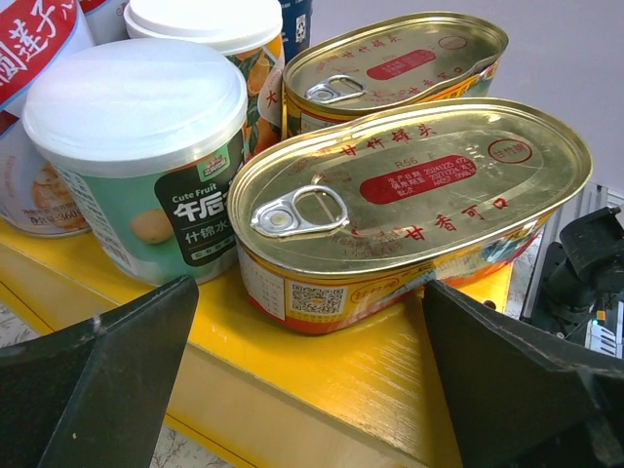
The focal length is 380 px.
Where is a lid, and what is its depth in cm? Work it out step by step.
Pixel: (133, 107)
Opposite edges: (23, 124), (246, 90)
Size in the image = √((246 − 23)² + (124 − 90)²) = 226 px
Actual size ≈ 6.5 cm
Depth = focal length × actual size ÷ size in the image = 380 × 6.5 ÷ 226 = 10.9 cm
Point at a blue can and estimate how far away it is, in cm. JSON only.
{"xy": [291, 36], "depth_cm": 21.5}
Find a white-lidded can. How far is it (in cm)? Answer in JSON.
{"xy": [42, 31], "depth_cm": 11.9}
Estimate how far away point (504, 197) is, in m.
0.139
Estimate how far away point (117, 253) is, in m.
0.134
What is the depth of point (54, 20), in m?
0.122
